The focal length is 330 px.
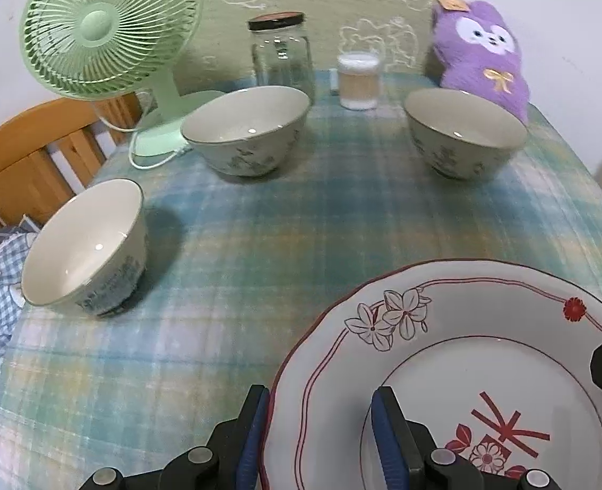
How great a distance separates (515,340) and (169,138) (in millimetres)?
442

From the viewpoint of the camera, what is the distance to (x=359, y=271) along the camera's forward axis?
24.3cm

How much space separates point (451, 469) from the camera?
2.25 inches

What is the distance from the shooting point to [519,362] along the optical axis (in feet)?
0.388

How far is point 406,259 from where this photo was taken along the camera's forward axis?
9.68 inches

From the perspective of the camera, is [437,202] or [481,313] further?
[437,202]

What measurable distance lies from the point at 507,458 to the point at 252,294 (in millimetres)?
197

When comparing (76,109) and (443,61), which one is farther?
(76,109)

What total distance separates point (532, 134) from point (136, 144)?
57.1 cm

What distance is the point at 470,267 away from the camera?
13.5 centimetres

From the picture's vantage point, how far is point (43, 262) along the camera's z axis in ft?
0.714

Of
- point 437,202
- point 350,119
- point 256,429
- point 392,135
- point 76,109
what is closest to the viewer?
point 256,429

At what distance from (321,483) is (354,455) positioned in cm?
2.2

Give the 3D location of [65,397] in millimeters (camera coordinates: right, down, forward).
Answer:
(-200, 113, 197)

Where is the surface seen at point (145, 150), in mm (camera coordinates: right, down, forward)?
(-218, -142, 414)

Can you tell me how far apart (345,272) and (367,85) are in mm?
284

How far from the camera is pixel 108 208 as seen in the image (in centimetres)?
25.2

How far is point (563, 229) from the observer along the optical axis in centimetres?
25.3

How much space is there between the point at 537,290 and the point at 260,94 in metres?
0.324

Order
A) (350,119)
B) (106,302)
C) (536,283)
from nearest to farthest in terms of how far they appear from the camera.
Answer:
(536,283) < (106,302) < (350,119)

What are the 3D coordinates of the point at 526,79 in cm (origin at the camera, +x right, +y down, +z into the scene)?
(39.4, -33.0, 43.6)

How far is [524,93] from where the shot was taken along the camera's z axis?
34.6cm

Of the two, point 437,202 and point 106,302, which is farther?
point 437,202
